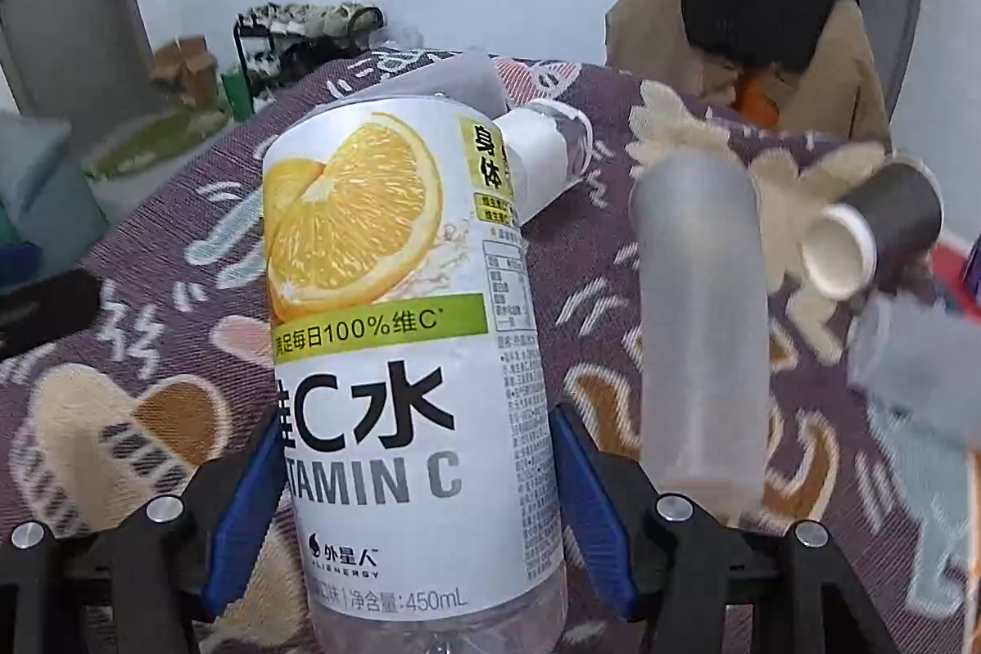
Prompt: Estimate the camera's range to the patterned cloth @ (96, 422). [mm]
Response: Around 246 millimeters.

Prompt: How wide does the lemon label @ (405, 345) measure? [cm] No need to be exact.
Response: Around 5 centimeters.

